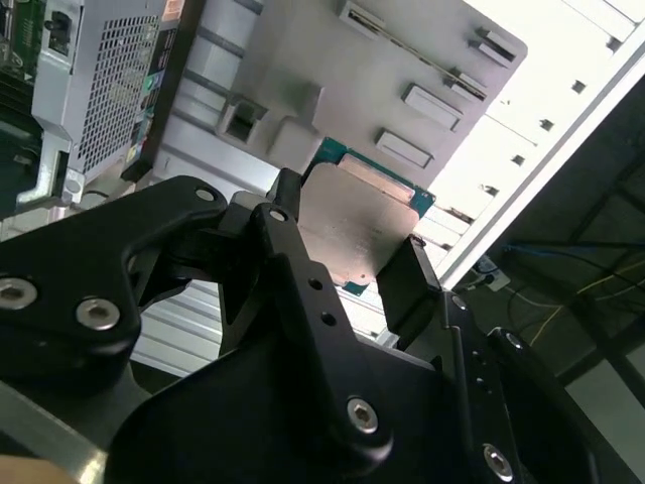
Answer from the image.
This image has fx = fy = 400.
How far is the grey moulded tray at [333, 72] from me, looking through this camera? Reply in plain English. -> The depth of the grey moulded tray at [333, 72] is 36 centimetres.
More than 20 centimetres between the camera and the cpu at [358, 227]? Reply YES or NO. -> NO
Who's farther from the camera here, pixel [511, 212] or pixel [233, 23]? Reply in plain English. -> Seen from the camera, of pixel [511, 212] and pixel [233, 23] the further one is pixel [511, 212].
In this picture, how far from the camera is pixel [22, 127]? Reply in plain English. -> The z-distance from the camera to pixel [22, 127] is 38 centimetres.
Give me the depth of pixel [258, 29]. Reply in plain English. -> The camera is separated from pixel [258, 29] by 34 centimetres.
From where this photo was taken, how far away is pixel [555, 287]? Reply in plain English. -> The distance from the camera to pixel [555, 287] is 147 centimetres.
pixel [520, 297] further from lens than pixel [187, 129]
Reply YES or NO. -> YES
